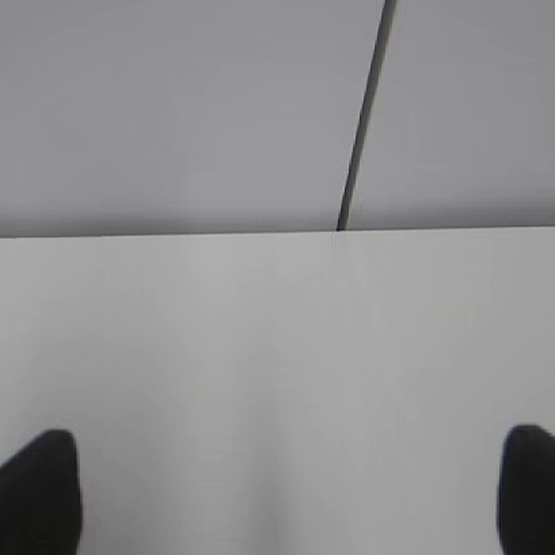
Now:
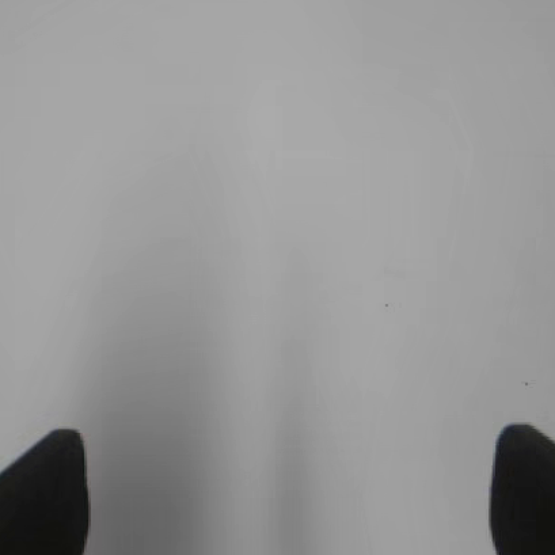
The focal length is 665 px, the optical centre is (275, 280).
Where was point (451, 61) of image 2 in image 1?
[380, 417]
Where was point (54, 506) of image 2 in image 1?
on the gripper
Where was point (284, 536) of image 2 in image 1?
out of view
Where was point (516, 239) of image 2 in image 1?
out of view
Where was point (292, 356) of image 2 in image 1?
out of view
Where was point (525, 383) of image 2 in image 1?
out of view
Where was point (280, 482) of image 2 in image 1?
out of view
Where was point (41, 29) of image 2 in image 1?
out of view
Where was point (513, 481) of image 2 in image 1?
on the gripper
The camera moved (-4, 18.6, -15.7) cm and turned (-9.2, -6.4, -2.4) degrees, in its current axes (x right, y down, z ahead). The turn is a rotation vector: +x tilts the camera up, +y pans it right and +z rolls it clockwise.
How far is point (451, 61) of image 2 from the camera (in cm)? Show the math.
Same point in image 1: (380, 417)
Lens distortion: small
With the camera's turn undone = (380, 417) rotated by (9.2, 6.4, 2.4) degrees = (451, 316)
Parallax in y = 316 - 61 = 255 px
Pixels from centre = 316 - 280 = 36 px
Depth = (focal length * move down - pixels from centre * move ahead) / parallax = (665 * 18.6 - 36 * (-15.7)) / 255 = (12369 - (-565.2)) / 255 = 12934.2 / 255 = 50.7 cm
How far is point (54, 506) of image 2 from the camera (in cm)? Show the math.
Same point in image 1: it moves with the camera, so can't triangulate
Depth by eye ≈ 10.4 cm
